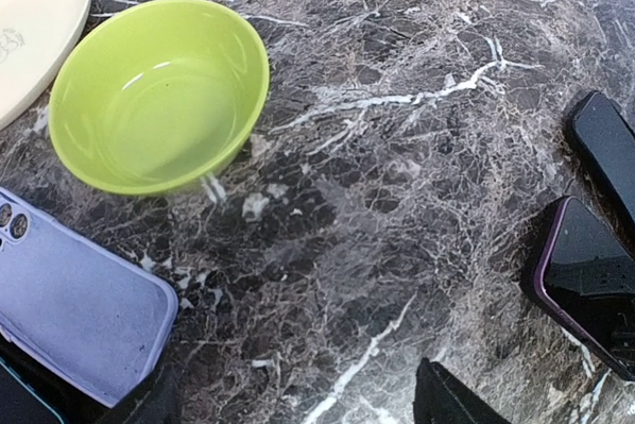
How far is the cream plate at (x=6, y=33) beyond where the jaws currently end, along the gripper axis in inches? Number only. 7.8
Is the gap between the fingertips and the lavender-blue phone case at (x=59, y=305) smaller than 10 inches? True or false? True.
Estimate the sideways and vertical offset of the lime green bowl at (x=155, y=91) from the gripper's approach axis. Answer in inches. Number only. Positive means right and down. (-3.3, -2.4)
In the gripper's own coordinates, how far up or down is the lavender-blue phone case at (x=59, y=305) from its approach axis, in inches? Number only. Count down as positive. 1.5
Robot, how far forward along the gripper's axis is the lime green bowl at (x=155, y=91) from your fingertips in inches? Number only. 5.7
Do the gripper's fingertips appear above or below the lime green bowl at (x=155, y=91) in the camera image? Below.
